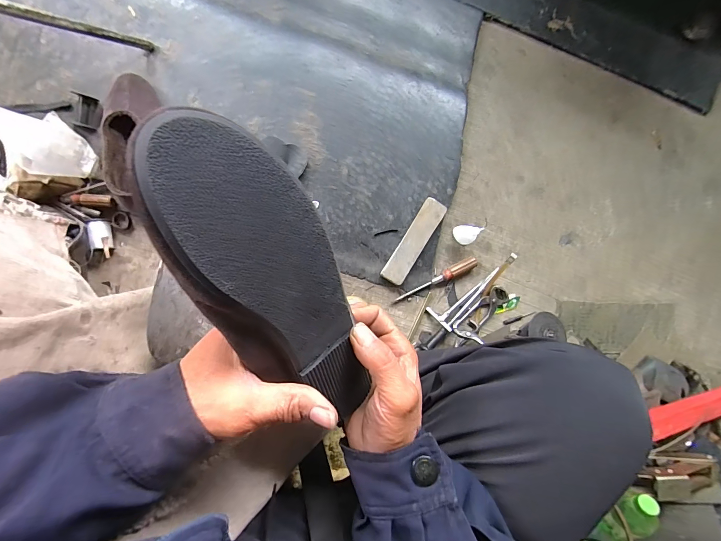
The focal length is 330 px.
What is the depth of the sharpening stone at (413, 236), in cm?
65.1
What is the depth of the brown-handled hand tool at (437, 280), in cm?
66.2
